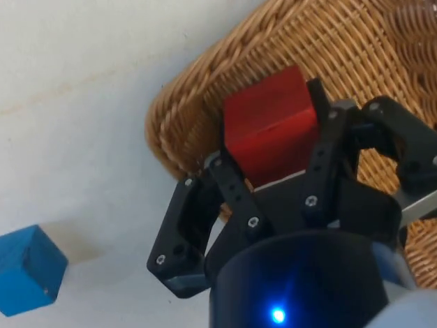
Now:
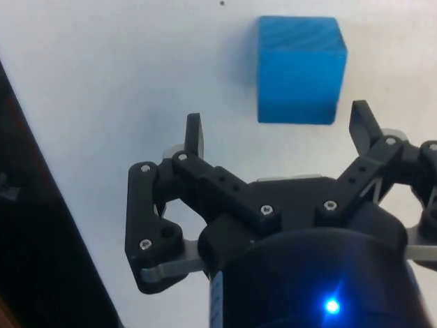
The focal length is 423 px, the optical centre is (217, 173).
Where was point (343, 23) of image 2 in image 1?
[44, 225]
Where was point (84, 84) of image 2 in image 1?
out of view
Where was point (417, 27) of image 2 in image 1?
[94, 210]
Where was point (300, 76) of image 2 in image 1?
[5, 287]
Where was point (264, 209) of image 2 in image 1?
moved
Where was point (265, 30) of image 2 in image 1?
out of view
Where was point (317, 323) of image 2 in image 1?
on the gripper
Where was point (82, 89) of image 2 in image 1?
out of view
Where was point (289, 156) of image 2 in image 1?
[87, 306]
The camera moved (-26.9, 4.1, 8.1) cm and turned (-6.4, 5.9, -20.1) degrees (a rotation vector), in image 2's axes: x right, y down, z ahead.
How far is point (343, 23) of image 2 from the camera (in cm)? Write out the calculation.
Same point in image 1: (44, 225)
Lens distortion: small
With the camera's turn undone = (44, 225) rotated by (6.4, -5.9, 20.1) degrees = (-8, 106)
Parallax in x = -8 - 343 = -351 px
Pixels from centre = -8 - 217 = -225 px
Depth = (focal length * move right - pixels from centre * move ahead) / parallax = (423 * (-26.9) - (-225) * 8.1) / (-351) = (-11378.7 - (-1822.5)) / (-351) = -9556.2 / (-351) = 27.2 cm
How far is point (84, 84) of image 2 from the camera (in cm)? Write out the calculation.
Same point in image 1: out of view, so can't triangulate
Depth by eye: about 32.2 cm
